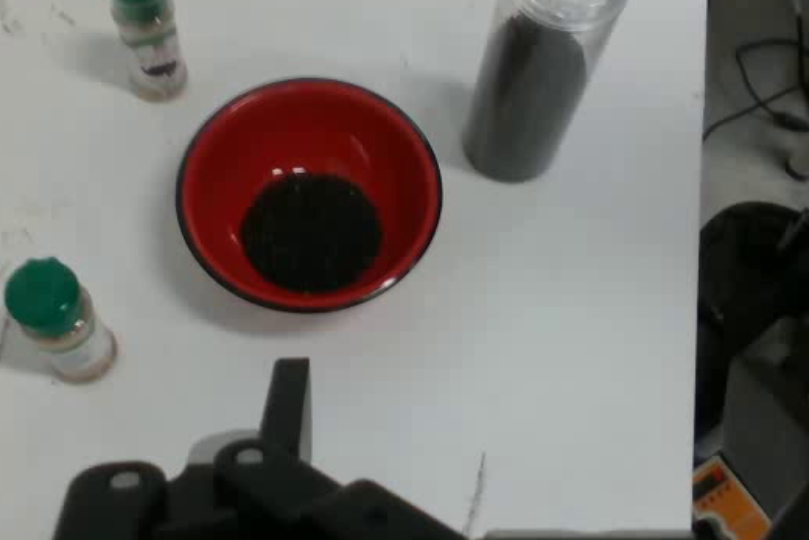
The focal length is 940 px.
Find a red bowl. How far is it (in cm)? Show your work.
Location: (332, 120)
Opposite edges: (176, 195), (442, 195)
Span in the image = 442 − 176 = 266 px
Physical span ≈ 15.4 cm
Distance = focal length × physical span / span in the image = 940 × 15.4 / 266 = 54.4 cm
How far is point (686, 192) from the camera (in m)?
0.620
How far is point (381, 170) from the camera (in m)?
0.595
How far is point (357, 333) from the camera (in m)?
0.575
